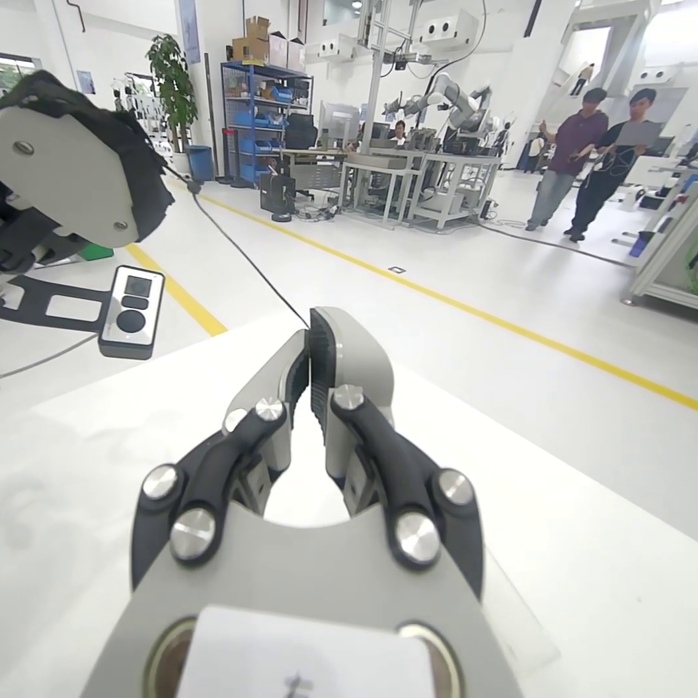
To set a cup down right next to the leafy plant, which side of the image should it go on, right or left? left
The leafy plant would end up on which side, left or right, if the picture were turned through 360°? left
